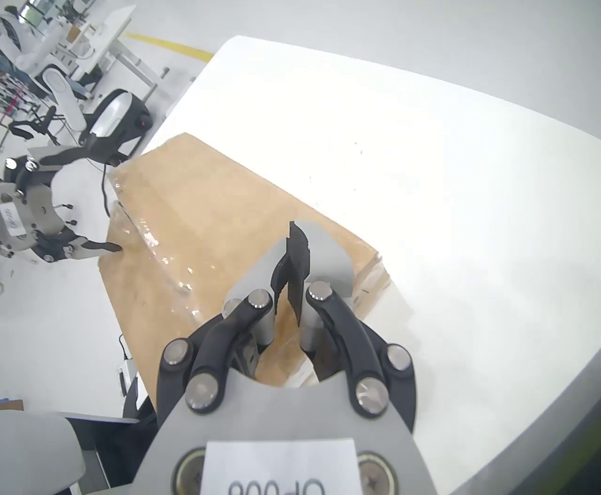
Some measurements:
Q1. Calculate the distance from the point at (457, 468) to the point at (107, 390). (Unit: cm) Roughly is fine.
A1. approx. 198 centimetres

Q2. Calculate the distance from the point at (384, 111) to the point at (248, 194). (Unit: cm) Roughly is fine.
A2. approx. 29 centimetres

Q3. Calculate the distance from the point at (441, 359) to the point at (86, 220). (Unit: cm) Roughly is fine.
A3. approx. 286 centimetres

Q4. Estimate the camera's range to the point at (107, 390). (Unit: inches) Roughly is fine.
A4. approx. 55 inches

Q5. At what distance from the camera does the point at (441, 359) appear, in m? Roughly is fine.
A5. approx. 0.24 metres

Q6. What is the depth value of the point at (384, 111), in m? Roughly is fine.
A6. approx. 0.35 metres

